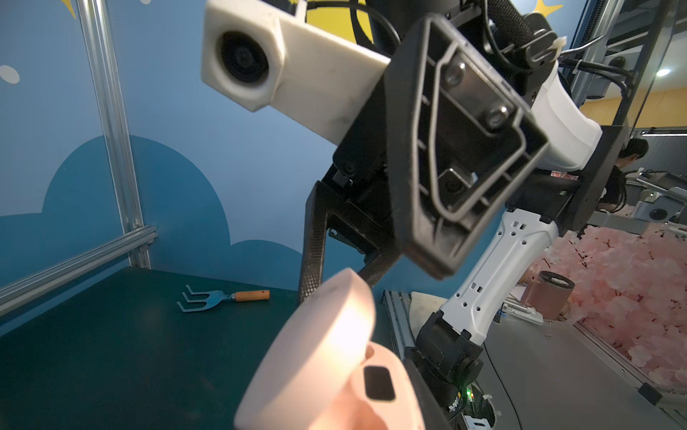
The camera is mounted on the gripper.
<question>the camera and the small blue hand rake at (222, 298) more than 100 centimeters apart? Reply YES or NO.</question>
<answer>NO.</answer>
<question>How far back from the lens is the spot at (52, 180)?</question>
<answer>47.1 centimeters.</answer>
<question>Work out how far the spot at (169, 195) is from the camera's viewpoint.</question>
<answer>63.1 centimeters.</answer>
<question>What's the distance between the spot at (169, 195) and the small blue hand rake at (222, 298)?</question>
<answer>29.6 centimeters.</answer>
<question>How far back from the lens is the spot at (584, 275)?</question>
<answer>72.2 centimeters.</answer>
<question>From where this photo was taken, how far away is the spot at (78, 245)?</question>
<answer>52.9 centimeters.</answer>
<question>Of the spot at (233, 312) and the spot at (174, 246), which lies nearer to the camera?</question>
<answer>The spot at (233, 312).</answer>
